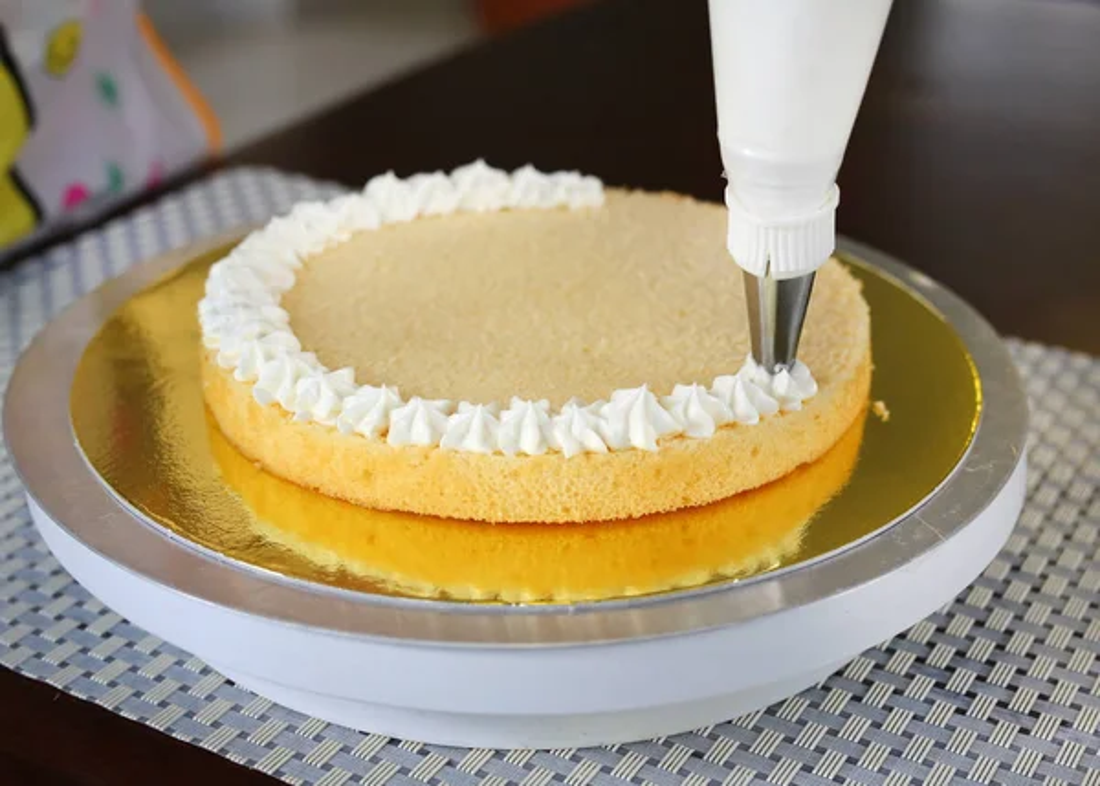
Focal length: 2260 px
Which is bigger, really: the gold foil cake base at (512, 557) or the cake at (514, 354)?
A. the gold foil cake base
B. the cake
A
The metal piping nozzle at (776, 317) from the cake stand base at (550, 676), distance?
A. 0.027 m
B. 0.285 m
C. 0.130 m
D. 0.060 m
C
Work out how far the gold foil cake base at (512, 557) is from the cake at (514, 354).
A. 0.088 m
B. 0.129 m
A
